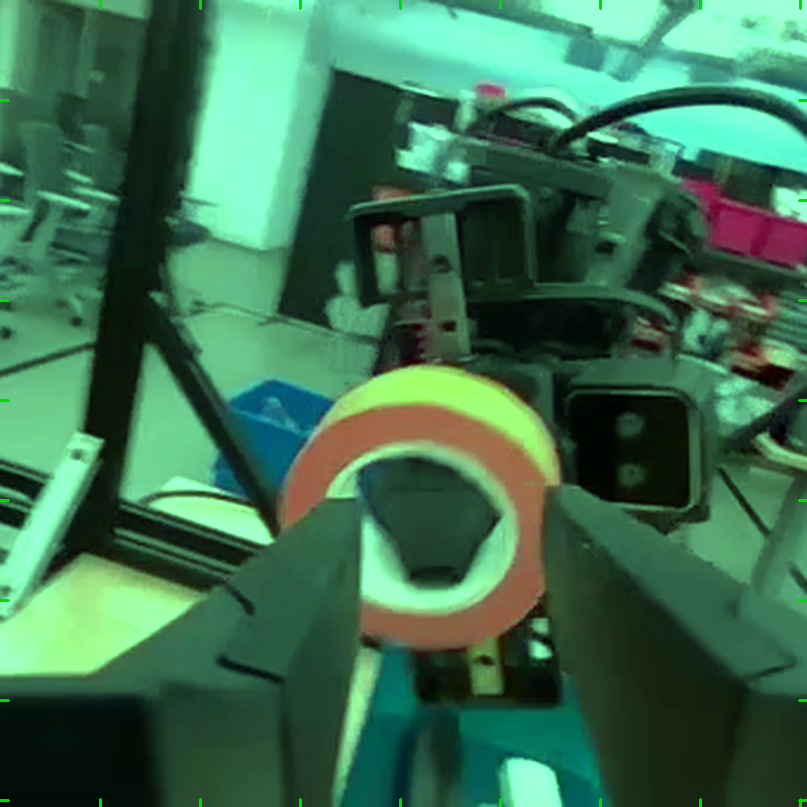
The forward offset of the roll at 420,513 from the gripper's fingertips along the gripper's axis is 4.5 centimeters.
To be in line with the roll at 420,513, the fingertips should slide 0.1 centimeters to the left.
